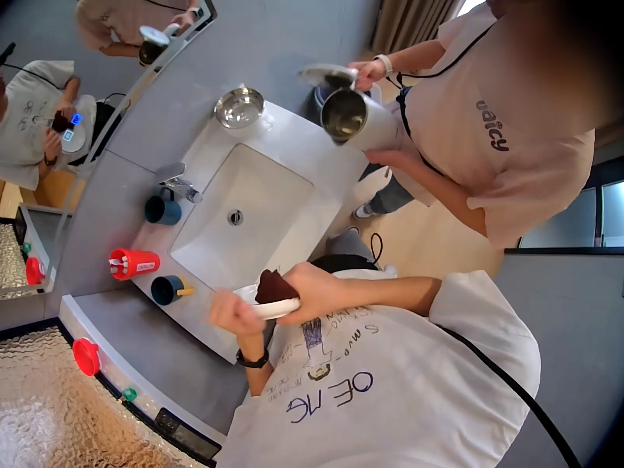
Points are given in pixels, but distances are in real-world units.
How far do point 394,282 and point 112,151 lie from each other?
64.6 centimetres

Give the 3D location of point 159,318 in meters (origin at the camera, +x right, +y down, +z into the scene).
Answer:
(-0.501, 0.278, 0.641)

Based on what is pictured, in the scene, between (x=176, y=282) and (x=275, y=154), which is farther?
(x=275, y=154)

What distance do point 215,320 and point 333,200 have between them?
1.615ft

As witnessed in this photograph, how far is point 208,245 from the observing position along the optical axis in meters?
0.84

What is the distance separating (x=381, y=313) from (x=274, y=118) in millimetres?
651

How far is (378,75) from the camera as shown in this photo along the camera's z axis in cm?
50.3

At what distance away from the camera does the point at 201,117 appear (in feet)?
2.07

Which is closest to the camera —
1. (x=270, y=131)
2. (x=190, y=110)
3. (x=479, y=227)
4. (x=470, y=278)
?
(x=470, y=278)

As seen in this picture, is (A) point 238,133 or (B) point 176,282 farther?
(A) point 238,133

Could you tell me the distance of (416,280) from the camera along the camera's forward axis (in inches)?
15.37

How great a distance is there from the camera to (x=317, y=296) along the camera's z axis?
361 mm

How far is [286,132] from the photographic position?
70.2cm

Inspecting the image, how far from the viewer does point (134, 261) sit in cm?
53.5

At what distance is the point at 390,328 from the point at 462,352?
10.5cm

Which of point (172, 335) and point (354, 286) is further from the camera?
point (172, 335)

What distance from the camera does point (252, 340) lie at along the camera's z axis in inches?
14.89

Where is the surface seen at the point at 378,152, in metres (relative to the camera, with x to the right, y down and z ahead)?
(0.176, -0.210, 0.581)

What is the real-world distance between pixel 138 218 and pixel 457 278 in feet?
2.72

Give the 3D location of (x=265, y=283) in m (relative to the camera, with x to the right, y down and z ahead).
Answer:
(-0.072, 0.077, 0.362)

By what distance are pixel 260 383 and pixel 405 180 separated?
70.3cm

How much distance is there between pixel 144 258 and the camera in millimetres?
598

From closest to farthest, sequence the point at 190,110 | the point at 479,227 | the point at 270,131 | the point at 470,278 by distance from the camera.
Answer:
the point at 470,278
the point at 479,227
the point at 190,110
the point at 270,131
